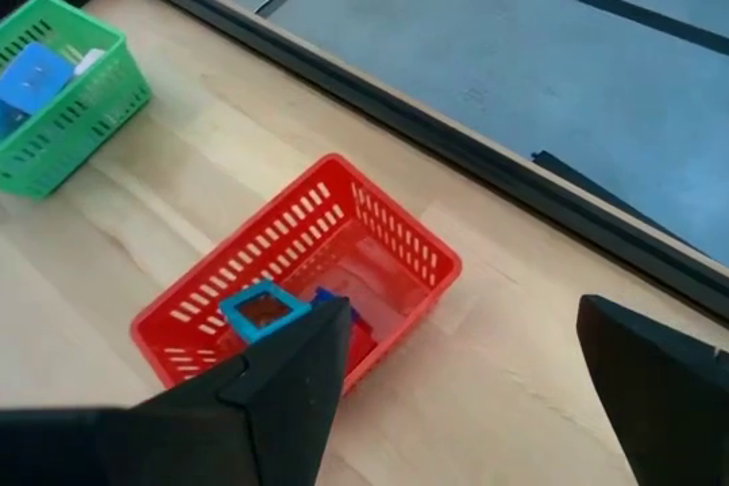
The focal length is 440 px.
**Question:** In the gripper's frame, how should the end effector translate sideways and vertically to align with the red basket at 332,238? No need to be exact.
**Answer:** The gripper should go 8 centimetres to the left and 5 centimetres down.

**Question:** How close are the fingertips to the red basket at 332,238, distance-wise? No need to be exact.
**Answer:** Around 21 centimetres, I'd say.

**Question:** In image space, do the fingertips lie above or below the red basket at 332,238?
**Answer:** The fingertips appear below the red basket at 332,238 in the image.

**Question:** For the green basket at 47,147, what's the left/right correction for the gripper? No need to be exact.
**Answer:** Around 30 centimetres to the left.

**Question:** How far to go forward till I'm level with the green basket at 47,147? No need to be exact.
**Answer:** About 23 centimetres along the axis.

